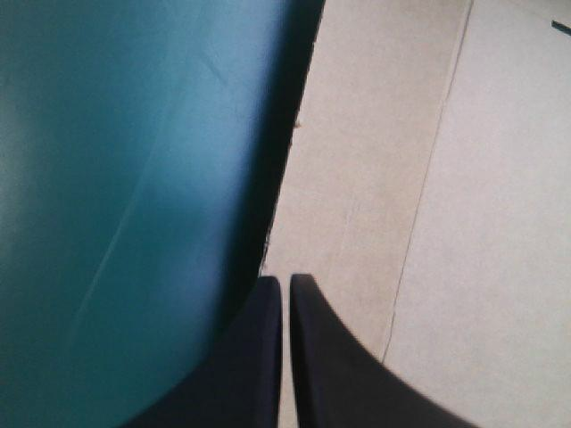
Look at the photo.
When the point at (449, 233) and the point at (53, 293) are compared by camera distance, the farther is the point at (449, 233).
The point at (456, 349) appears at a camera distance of 10.3 inches.
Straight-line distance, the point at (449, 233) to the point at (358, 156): 2.8 inches.
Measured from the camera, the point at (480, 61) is 9.5 inches away.
